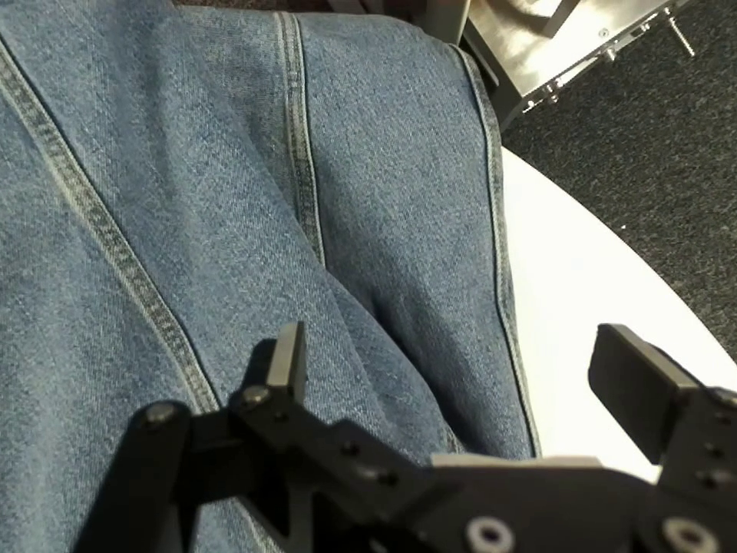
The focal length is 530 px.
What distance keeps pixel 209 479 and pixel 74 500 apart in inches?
7.97

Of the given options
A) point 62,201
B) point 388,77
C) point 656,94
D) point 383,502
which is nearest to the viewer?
point 383,502

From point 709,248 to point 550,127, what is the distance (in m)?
0.38

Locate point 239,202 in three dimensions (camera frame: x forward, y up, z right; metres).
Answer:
(0.263, 0.038, -0.066)

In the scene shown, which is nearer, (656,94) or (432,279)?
(432,279)

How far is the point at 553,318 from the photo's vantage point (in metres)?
0.32

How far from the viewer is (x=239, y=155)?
0.27 m

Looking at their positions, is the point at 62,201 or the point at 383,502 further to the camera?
the point at 62,201

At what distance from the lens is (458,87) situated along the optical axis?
1.032 feet

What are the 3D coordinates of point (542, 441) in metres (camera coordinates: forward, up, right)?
(0.312, -0.096, 0.101)

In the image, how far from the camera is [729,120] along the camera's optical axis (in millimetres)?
1029

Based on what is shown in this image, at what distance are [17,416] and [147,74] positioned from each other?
19.5cm

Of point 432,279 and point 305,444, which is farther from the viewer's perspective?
point 432,279

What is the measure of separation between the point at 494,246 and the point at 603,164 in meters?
0.86

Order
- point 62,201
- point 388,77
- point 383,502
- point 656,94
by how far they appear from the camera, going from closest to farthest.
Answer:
1. point 383,502
2. point 62,201
3. point 388,77
4. point 656,94

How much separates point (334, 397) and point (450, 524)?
0.17 m

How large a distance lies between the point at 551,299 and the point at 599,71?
894 millimetres

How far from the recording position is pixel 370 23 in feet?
1.10

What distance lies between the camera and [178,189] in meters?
0.28

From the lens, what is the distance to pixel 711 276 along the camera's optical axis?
3.420 feet

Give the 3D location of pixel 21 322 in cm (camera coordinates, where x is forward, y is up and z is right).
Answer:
(26.1, -2.3, -17.8)

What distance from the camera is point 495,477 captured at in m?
0.09

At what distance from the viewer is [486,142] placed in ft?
1.01
